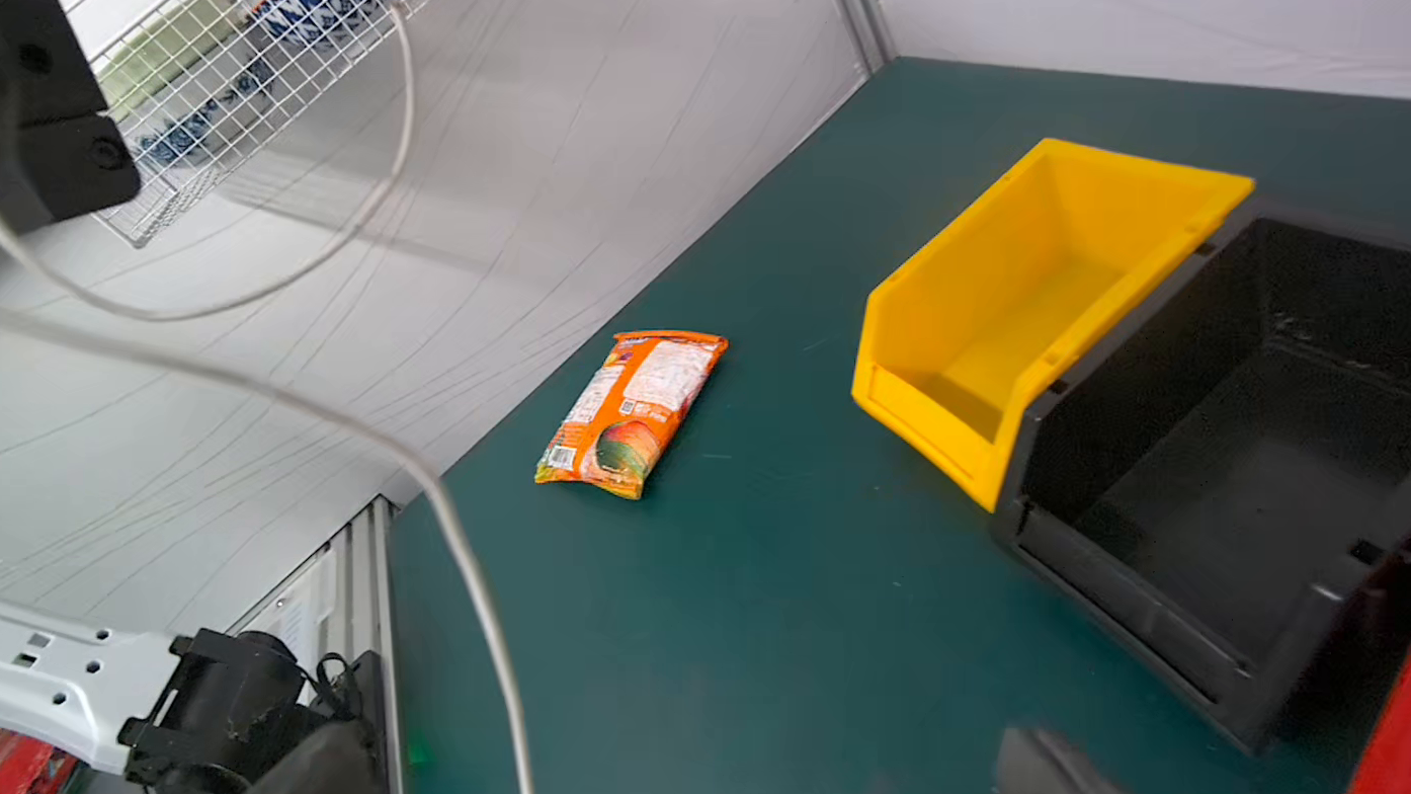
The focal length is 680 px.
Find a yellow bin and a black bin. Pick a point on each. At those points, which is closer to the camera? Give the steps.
Yellow bin: at (984, 317), depth ≈ 43.0 cm
Black bin: at (1267, 469), depth ≈ 31.5 cm
Comparison: 31.5 < 43.0
Closer: black bin
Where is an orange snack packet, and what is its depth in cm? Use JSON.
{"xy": [605, 449], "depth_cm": 54.5}
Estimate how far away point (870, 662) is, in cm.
35.5
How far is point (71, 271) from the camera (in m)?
0.57
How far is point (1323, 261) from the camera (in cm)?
30.0
